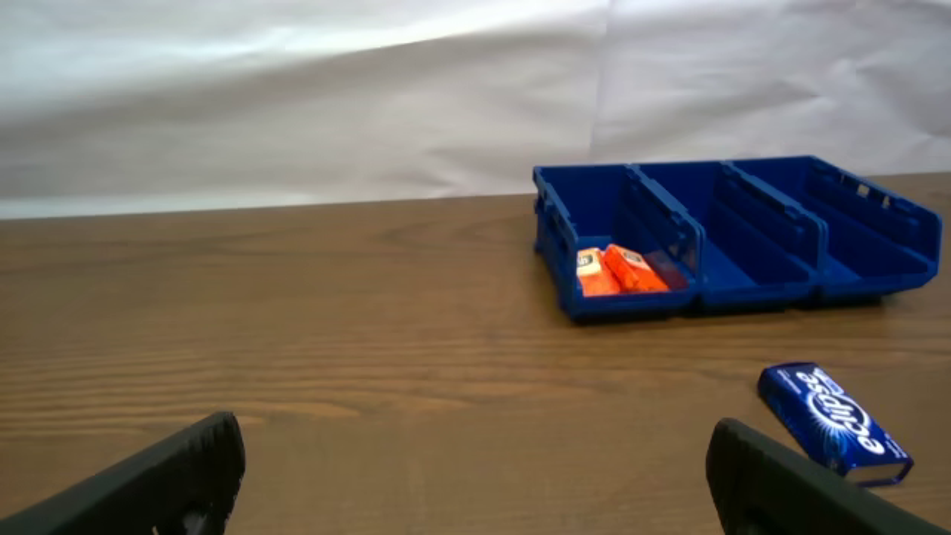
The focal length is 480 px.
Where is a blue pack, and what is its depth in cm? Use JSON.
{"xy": [843, 440], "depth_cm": 26.2}
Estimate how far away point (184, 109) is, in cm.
53.1
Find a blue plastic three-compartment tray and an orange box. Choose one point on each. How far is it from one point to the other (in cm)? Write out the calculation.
Blue plastic three-compartment tray: pixel (764, 232), depth ≈ 41.9 cm
Orange box: pixel (626, 262), depth ≈ 39.3 cm
Gap in the image plane ≈ 13.3 cm
Depth gap = 41.9 - 39.3 = 2.6 cm
Total distance = √(gap in the image plane² + depth gap²) = √(13.3² + 2.6²) = 13.6 cm
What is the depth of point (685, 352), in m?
0.36
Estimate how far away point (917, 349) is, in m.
0.36
